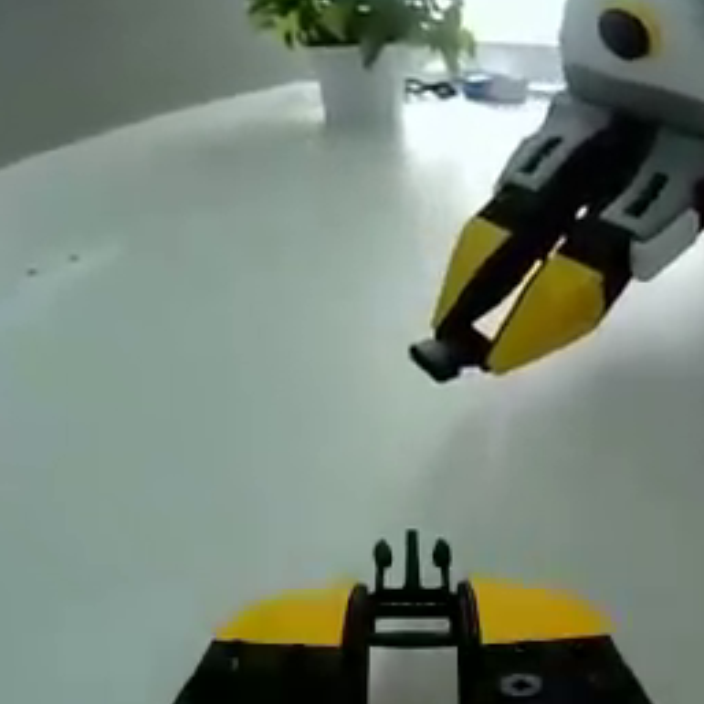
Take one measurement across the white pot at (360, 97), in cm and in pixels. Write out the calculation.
Physical span ≈ 12.8 cm
Opposite edges: (321, 89), (404, 89)
Span in pixels = 404 − 321 = 83 px
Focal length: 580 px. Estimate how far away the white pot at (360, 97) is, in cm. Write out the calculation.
Distance from the camera = focal length × physical span ÷ span in pixels = 580 × 12.8 ÷ 83 = 89.4 cm
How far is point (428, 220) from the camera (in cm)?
43.8
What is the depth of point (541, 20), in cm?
197.7
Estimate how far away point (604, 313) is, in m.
0.20
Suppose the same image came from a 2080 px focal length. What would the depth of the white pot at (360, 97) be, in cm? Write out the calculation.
Distance from the camera = focal length × physical span ÷ span in pixels = 2080 × 12.8 ÷ 83 = 320.8 cm
